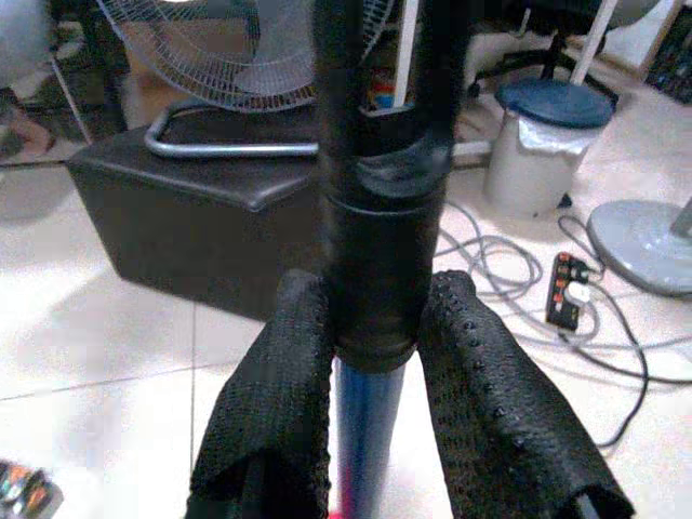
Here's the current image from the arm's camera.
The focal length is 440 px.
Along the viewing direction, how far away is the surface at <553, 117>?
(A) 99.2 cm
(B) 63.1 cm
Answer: (A) 99.2 cm
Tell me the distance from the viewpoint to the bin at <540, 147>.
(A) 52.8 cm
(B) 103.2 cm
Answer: (B) 103.2 cm
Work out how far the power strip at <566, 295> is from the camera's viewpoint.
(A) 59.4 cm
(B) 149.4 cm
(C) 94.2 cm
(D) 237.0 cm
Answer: (C) 94.2 cm
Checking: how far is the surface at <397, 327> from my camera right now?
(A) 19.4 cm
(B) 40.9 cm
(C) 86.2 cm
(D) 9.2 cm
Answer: (D) 9.2 cm
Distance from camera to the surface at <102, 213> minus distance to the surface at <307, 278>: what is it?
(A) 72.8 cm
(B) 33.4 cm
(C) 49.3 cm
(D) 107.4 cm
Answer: (A) 72.8 cm
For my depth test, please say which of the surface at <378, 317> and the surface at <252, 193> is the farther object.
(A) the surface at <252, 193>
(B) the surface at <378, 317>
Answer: (A) the surface at <252, 193>
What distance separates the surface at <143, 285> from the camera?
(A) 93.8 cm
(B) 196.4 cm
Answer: (A) 93.8 cm
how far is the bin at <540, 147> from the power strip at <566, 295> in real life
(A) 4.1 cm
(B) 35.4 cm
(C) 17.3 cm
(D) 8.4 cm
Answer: (B) 35.4 cm
